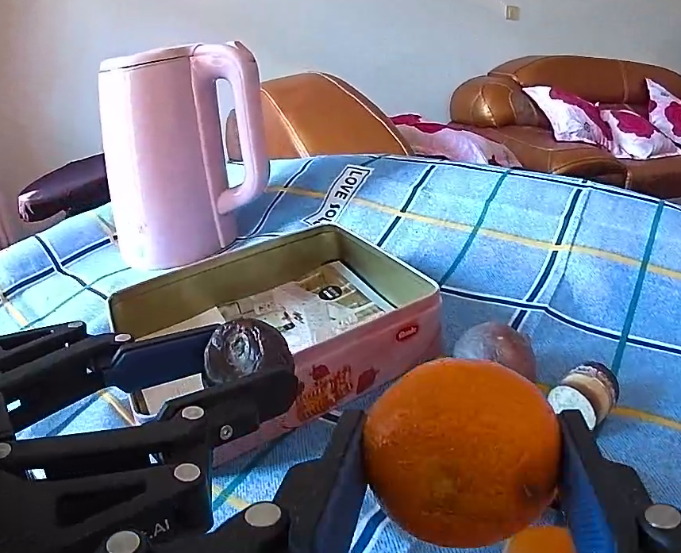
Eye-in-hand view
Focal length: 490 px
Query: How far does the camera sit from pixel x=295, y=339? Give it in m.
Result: about 0.344m
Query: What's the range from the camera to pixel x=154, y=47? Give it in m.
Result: about 1.998m
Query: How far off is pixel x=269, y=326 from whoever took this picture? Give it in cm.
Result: about 18.8cm
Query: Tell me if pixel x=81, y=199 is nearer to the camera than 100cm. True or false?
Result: false
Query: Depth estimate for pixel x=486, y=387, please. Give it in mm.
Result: about 100mm
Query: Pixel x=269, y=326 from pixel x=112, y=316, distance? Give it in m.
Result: about 0.194m
